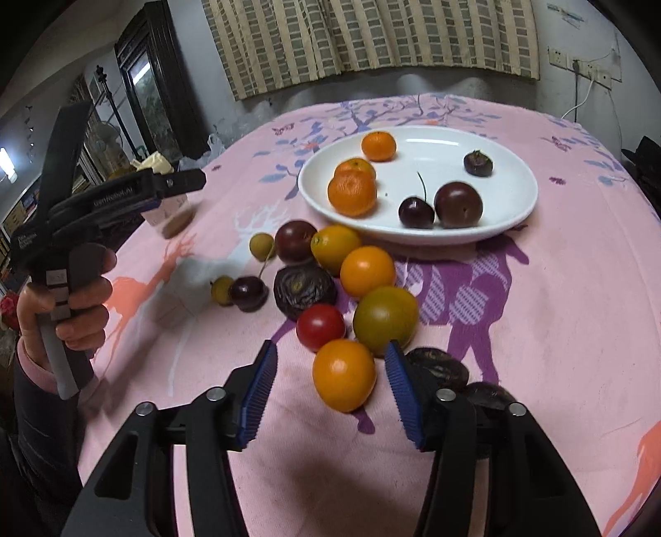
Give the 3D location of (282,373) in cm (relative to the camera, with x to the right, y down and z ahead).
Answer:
(-3.3, 6.0, 15.7)

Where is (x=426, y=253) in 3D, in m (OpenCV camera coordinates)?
(0.075, -0.023, 0.191)

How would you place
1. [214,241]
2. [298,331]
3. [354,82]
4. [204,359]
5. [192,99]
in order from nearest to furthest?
[298,331] → [204,359] → [214,241] → [354,82] → [192,99]

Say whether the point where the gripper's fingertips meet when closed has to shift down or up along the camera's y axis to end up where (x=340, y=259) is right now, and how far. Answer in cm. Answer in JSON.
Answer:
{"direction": "up", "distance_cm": 5.2}

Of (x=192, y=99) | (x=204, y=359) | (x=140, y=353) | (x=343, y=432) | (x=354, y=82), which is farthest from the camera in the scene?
(x=192, y=99)

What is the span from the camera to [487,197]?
21.5 centimetres

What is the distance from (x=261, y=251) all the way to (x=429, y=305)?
0.15 m

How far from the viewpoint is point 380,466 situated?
10.5 centimetres

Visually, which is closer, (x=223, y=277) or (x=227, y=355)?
(x=227, y=355)

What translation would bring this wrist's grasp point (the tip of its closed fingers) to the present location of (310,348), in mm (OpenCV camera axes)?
(-15, 4, 22)

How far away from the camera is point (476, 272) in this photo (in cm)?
16.8

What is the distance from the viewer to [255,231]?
26.9cm

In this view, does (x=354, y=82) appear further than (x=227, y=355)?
Yes

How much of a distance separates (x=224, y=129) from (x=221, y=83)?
330mm

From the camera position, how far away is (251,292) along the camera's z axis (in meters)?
0.19

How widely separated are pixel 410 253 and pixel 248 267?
0.15m

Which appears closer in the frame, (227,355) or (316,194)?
(227,355)

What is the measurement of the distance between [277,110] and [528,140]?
48.49 inches

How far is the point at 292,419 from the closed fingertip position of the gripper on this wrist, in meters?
0.05

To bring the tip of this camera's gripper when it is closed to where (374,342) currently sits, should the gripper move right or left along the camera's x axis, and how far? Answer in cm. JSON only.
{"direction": "right", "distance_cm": 2.2}

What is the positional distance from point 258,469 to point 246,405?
0.271 feet

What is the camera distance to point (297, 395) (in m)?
0.14

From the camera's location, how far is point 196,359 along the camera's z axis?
0.18 meters

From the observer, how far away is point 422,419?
2.68 inches

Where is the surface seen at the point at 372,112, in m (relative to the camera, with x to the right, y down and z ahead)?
(0.091, -0.381, 0.477)

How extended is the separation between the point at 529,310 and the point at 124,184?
27.3 cm

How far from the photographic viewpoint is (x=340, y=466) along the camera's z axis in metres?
0.11
